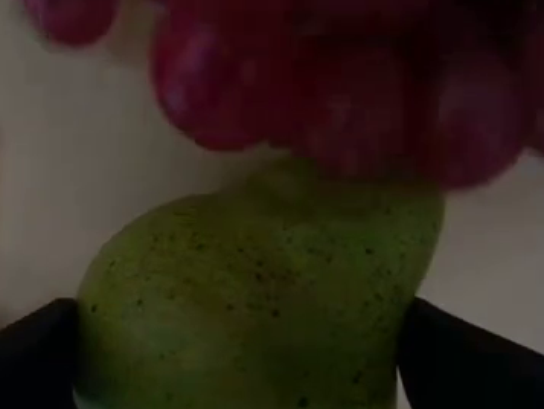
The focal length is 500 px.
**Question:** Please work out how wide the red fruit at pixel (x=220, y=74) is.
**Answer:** 2.0 cm.

